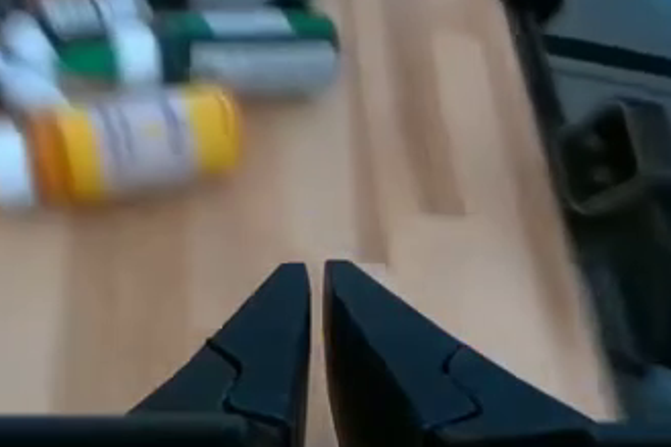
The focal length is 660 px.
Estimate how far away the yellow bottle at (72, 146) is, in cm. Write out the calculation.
Physical span ≈ 3.4 cm
Edges: (65, 109), (83, 203)
Apparent span = sqrt((83 - 65)^2 + (203 - 109)^2) = 96 px
Depth = focal length * physical span / apparent span = 660 * 3.4 / 96 = 23.4 cm
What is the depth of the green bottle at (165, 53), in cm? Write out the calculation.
Physical span ≈ 11.7 cm
Edges: (60, 53), (337, 53)
Apparent span = 337 - 60 = 277 px
Depth = focal length * physical span / apparent span = 660 * 11.7 / 277 = 27.9 cm
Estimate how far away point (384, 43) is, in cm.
34.5
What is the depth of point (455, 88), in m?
0.344
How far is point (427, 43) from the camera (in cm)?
35.4
